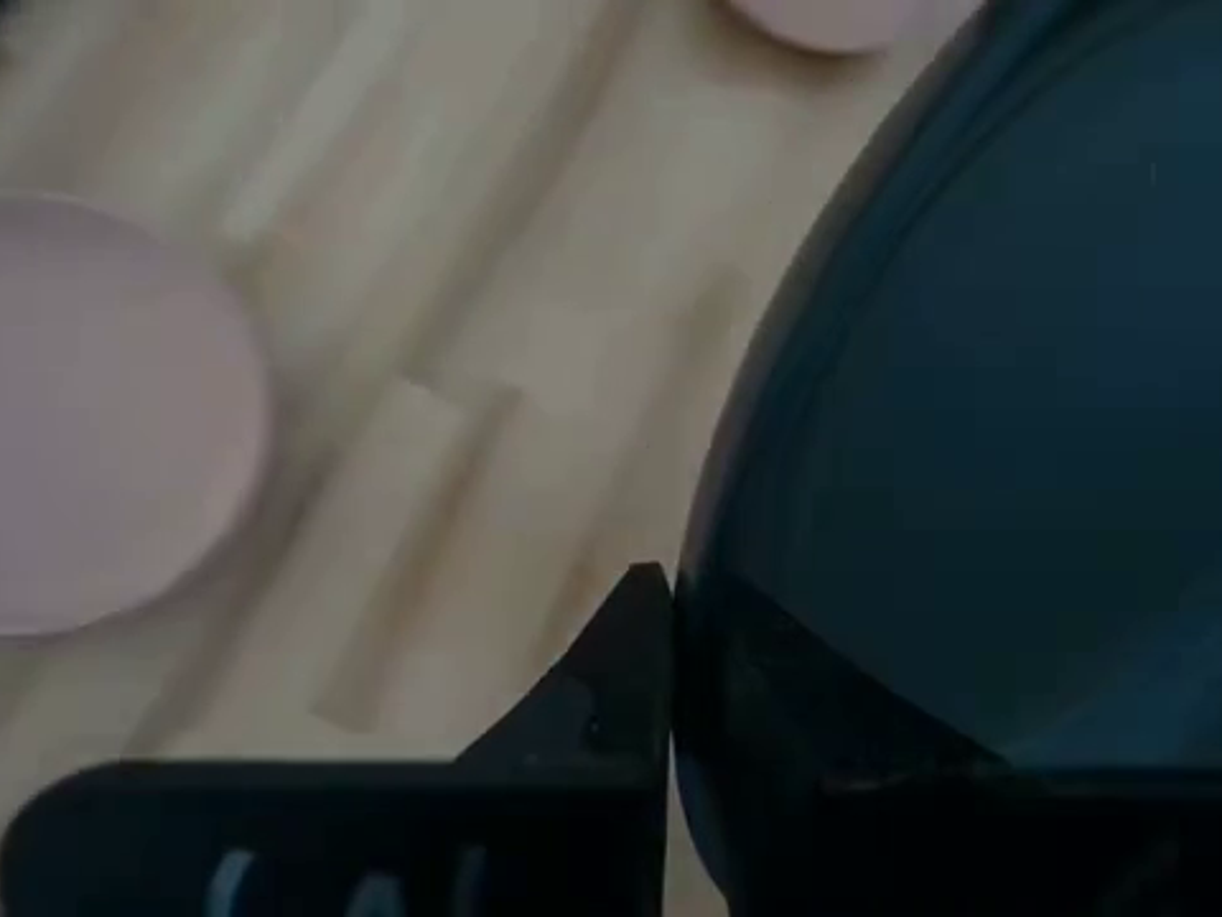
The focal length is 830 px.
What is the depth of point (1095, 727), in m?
0.159
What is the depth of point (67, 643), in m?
0.383
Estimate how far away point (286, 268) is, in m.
0.432
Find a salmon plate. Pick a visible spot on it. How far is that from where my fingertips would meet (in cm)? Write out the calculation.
Where the fingertips would meet: pixel (689, 610), depth ≈ 11.0 cm
Salmon plate: pixel (11, 406), depth ≈ 38.5 cm
Ahead = object depth - fingertip depth = 38.5 - 11.0 = 27.5 cm
Right of the fingertips ≈ -29.4 cm
Down from the fingertips ≈ -4.7 cm
Straight-line distance = √(ahead² + right² + down²) = √(27.5² + (-29.4)² + (-4.7)²) = 40.5 cm
